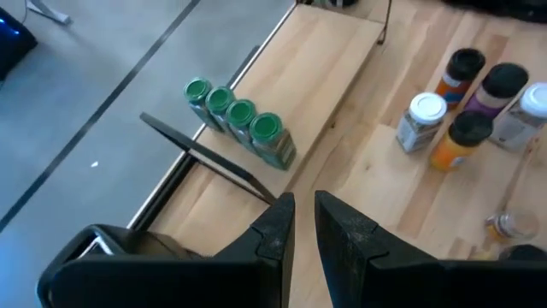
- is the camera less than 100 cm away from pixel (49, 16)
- No
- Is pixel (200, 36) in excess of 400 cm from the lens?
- No
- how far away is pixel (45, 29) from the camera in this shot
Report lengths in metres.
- 2.306 m
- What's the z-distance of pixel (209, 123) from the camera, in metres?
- 0.476 m
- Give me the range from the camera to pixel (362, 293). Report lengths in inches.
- 2.4 in
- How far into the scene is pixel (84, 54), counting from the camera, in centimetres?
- 206.4 cm
